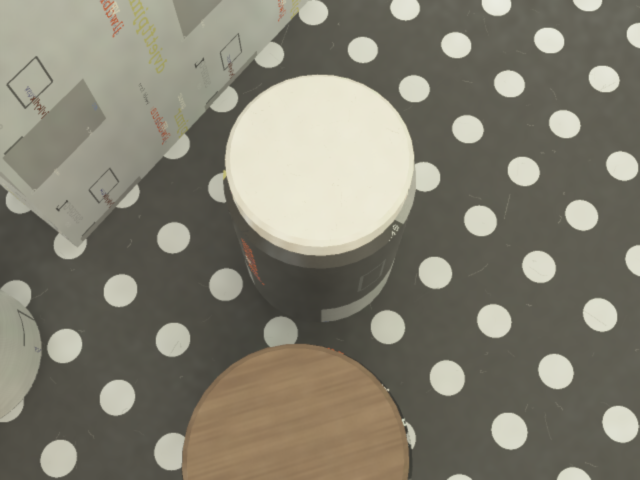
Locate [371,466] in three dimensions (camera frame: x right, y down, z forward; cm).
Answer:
(1.8, 7.7, 24.9)

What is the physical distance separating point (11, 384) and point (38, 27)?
6.90 inches

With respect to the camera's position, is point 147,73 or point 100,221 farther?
point 100,221

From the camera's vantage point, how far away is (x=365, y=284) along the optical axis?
1.101ft

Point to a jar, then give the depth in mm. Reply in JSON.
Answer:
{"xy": [319, 194], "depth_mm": 279}

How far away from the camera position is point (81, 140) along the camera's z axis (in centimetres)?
34.1

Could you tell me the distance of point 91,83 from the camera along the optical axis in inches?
12.61

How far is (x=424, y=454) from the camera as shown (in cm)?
36.9

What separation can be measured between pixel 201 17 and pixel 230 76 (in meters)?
0.07

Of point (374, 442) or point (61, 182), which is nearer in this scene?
point (374, 442)

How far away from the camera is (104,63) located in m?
0.32

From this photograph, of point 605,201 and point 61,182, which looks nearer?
point 61,182

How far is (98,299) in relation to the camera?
394 mm

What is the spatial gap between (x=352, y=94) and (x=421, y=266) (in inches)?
5.39

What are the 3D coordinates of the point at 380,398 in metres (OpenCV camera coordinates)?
(0.021, 0.056, 0.257)

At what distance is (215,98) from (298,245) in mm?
185

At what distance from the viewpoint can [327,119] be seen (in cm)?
28.9

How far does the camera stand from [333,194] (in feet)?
0.91
